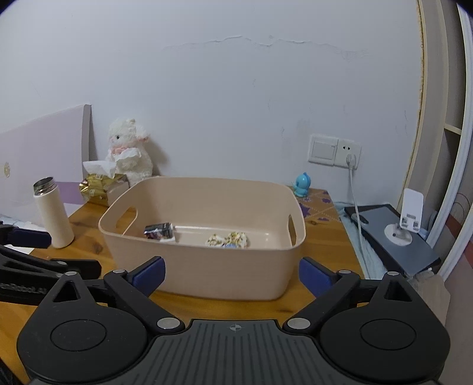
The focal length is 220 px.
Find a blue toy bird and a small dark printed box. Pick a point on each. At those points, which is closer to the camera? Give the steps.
Blue toy bird: pixel (302, 185), depth ≈ 62.5 cm
Small dark printed box: pixel (159, 231), depth ≈ 40.9 cm
Comparison: 40.9 < 62.5
Answer: small dark printed box
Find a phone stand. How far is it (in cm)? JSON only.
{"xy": [406, 221], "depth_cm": 45.2}
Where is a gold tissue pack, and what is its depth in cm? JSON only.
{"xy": [102, 185], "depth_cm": 56.1}
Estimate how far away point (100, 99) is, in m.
0.640
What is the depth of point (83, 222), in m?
0.492
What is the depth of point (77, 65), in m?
0.569
